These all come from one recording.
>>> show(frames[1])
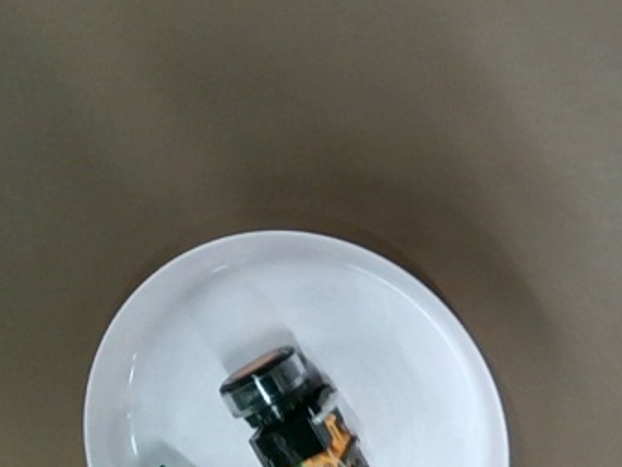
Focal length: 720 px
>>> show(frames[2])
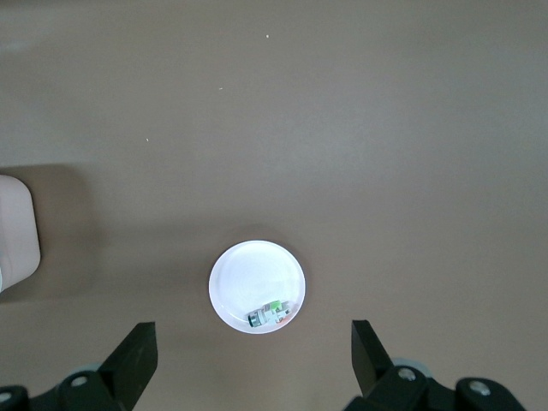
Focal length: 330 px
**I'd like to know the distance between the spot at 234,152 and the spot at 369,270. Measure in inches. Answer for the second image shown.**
13.7

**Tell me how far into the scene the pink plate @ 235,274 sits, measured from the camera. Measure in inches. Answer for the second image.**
25.3

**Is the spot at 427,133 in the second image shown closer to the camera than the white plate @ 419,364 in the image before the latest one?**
no

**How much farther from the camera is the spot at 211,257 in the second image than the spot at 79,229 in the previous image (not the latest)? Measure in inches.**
11.9

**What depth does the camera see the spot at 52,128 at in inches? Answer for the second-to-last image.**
13.3

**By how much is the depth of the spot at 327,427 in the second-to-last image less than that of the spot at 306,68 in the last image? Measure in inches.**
12.6

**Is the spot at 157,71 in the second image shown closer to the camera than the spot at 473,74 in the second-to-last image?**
no

